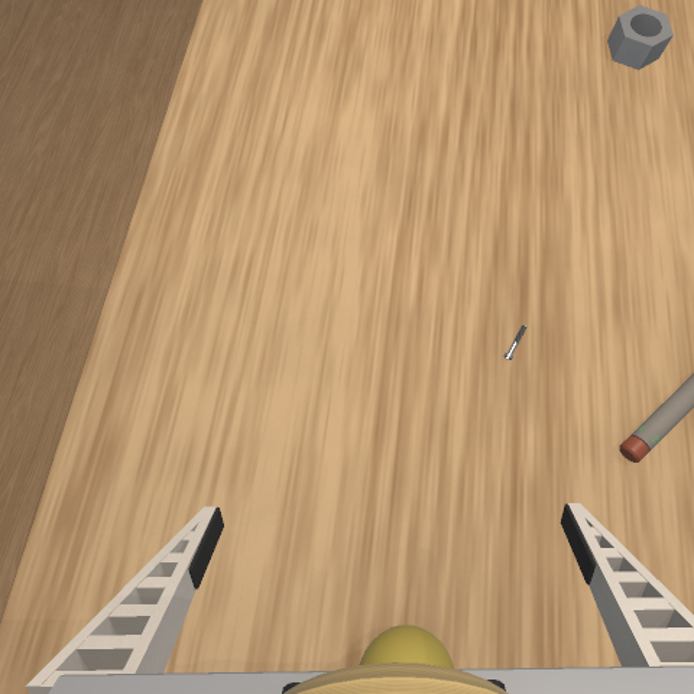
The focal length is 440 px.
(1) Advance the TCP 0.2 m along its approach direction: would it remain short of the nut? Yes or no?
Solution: Yes.
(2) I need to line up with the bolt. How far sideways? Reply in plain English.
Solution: Should be 0.066 m to the right.
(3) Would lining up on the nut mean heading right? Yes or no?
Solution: Yes.
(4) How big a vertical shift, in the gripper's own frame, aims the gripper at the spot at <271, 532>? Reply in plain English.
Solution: Moving 0.071 m down aligns it.
